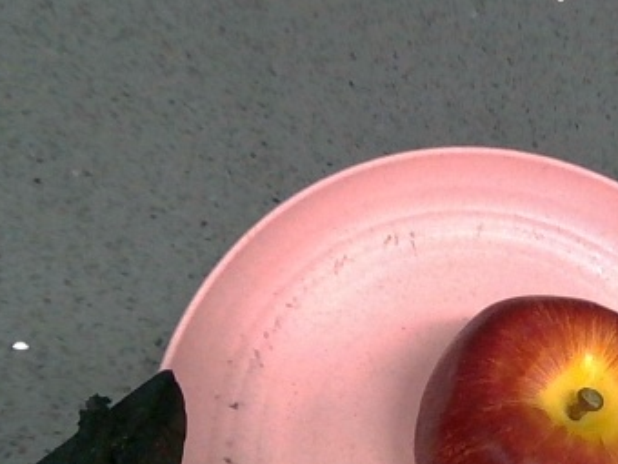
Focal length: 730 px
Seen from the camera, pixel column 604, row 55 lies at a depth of 351 millimetres.
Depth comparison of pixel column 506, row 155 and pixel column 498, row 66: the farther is pixel column 498, row 66.
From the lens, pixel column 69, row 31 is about 342 millimetres away.
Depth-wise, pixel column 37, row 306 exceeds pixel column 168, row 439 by 175 millimetres.
